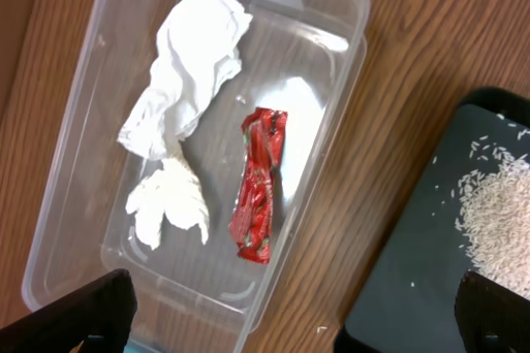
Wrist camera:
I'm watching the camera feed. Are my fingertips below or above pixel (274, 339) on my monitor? above
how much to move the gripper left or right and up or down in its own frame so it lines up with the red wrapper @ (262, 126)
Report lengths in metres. left 0.029 metres, down 0.023 metres
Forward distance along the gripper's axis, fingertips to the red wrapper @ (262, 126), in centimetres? 22.0 centimetres
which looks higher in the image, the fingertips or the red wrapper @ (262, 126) the red wrapper @ (262, 126)
